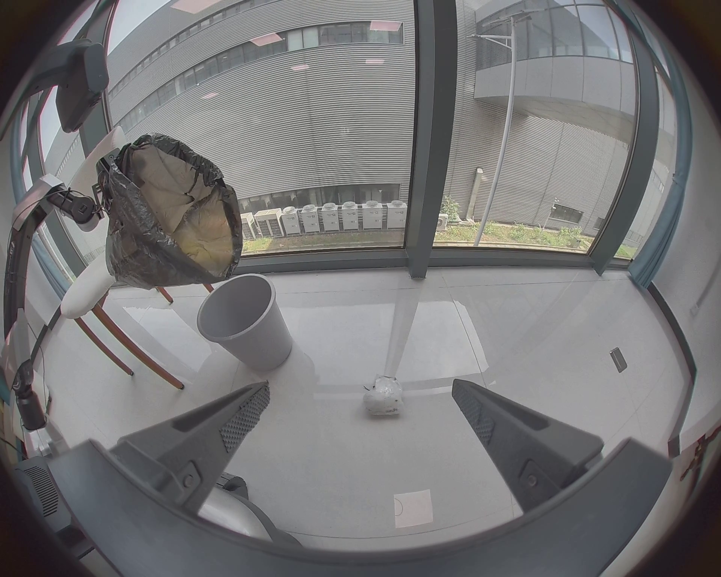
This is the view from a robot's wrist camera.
far object pixel 474,359 vs pixel 326,419: pixel 474,359
line length pixel 307,134 to pixel 474,359: 70.9cm
deeper object, pixel 270,271 vs pixel 370,201: pixel 270,271
estimated 3D distance, pixel 370,201 to pixel 530,336: 60.6cm
range pixel 270,271 to pixel 326,419: 52.0cm
